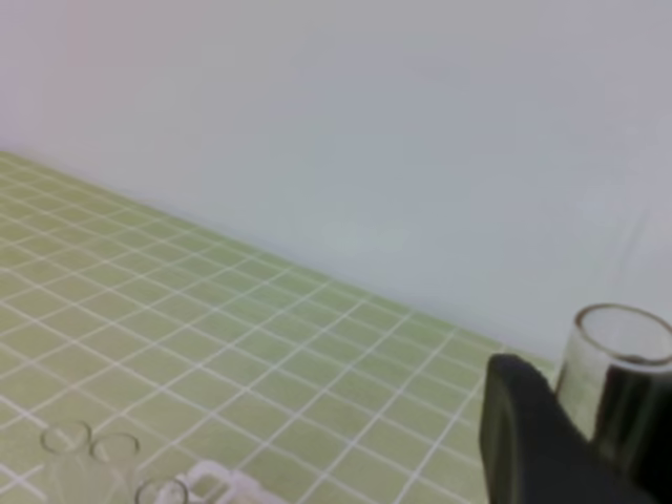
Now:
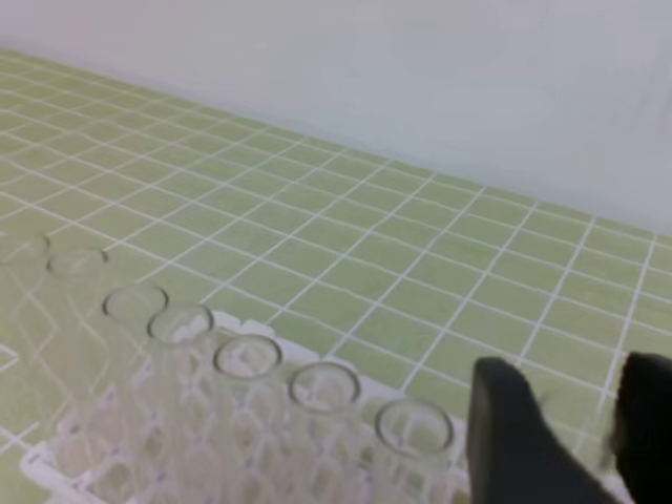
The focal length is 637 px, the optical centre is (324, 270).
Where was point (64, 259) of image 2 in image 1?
[63, 379]
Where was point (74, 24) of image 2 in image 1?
[86, 143]
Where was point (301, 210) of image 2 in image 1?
[287, 339]
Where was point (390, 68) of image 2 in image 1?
[374, 213]
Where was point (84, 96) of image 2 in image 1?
[89, 210]
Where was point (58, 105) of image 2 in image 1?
[64, 218]
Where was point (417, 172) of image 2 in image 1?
[394, 306]
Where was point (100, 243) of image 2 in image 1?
[98, 363]
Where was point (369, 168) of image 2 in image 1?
[350, 299]
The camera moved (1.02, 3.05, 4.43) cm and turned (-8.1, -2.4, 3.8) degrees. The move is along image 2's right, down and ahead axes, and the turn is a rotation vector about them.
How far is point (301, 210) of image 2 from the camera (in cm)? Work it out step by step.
In image 1: (287, 339)
Lens distortion: small
With the camera's turn undone = (287, 339) rotated by (8.1, 2.4, -3.8) degrees = (316, 250)
Shift in y = 250 - 210 = 40 px
Pixels from centre = 250 - 270 = -20 px
Depth = (focal length * move down - pixels from centre * move ahead) / shift = (637 * 3.05 - (-20) * 4.43) / 40 = (1942.85 - (-88.6)) / 40 = 2031.45 / 40 = 50.8 cm
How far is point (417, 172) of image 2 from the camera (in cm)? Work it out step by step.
In image 1: (394, 306)
Lens distortion: small
With the camera's turn undone = (394, 306) rotated by (8.1, 2.4, -3.8) degrees = (421, 210)
Shift in y = 210 - 172 = 38 px
Pixels from centre = 210 - 270 = -60 px
Depth = (focal length * move down - pixels from centre * move ahead) / shift = (637 * 3.05 - (-60) * 4.43) / 38 = (1942.85 - (-265.8)) / 38 = 2208.65 / 38 = 58.1 cm
